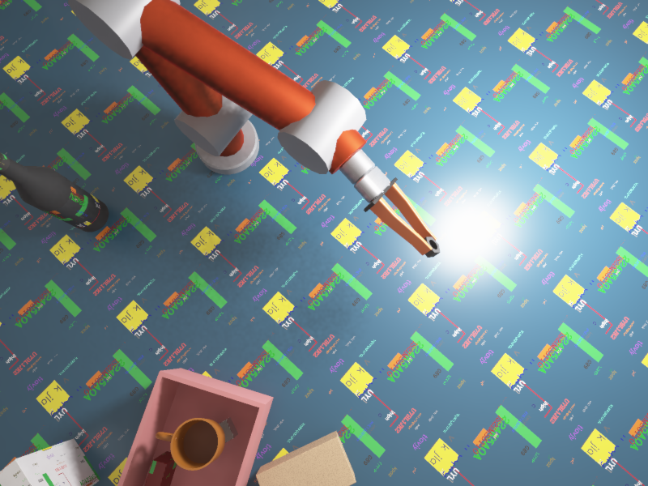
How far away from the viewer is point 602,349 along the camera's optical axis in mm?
912

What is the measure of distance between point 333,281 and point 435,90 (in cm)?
52.1

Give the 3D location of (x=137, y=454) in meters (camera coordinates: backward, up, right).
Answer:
(-0.776, -0.371, -0.328)

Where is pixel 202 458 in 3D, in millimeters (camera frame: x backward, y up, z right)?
(-816, -399, -224)

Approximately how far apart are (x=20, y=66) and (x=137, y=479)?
3.244ft

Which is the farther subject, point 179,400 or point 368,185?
point 179,400

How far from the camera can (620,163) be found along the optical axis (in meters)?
1.01

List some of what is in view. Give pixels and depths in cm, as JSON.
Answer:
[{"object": "mug", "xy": [195, 443], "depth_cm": 82.4}]

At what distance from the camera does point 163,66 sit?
728 millimetres

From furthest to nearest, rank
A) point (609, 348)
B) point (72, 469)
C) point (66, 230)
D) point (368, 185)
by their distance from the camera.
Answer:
1. point (66, 230)
2. point (609, 348)
3. point (72, 469)
4. point (368, 185)

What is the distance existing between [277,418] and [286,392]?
52 mm

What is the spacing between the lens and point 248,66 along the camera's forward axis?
0.69 m

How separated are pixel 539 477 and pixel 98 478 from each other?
2.806 feet

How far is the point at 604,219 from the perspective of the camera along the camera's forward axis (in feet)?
3.21

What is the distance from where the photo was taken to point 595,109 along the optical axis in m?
1.04

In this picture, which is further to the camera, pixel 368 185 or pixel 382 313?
pixel 382 313

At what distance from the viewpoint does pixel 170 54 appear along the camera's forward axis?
2.218 feet

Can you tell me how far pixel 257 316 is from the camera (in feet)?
3.06
